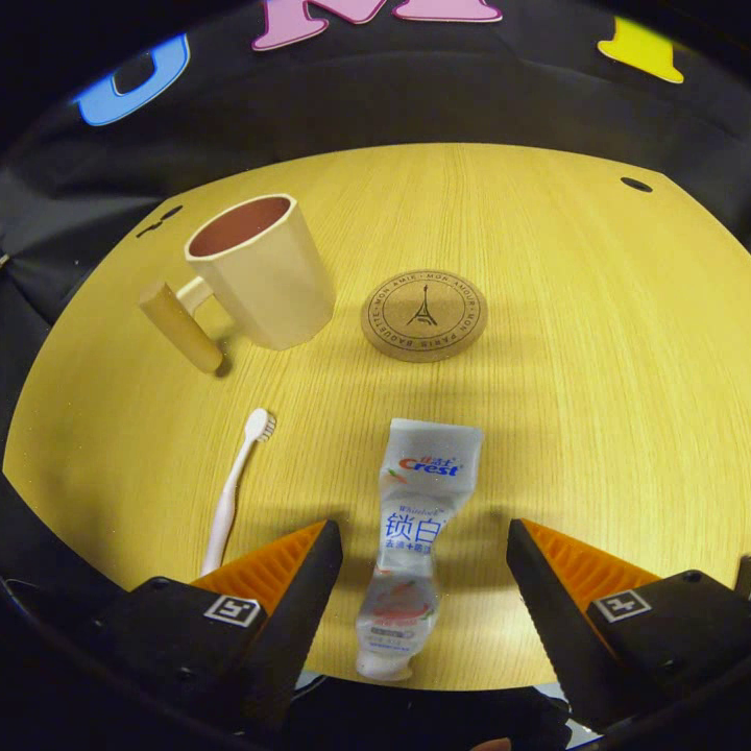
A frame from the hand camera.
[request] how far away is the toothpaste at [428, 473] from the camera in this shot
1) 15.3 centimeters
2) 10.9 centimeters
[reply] 1) 15.3 centimeters
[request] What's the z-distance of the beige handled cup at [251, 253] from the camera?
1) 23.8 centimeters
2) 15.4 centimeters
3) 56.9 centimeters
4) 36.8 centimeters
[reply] 2) 15.4 centimeters
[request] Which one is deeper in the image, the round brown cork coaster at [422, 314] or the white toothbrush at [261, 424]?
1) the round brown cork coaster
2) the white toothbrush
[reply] 1) the round brown cork coaster
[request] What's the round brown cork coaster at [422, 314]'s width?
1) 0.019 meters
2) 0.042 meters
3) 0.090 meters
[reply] 3) 0.090 meters
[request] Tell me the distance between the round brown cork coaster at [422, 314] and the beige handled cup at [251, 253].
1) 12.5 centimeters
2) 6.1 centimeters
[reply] 1) 12.5 centimeters
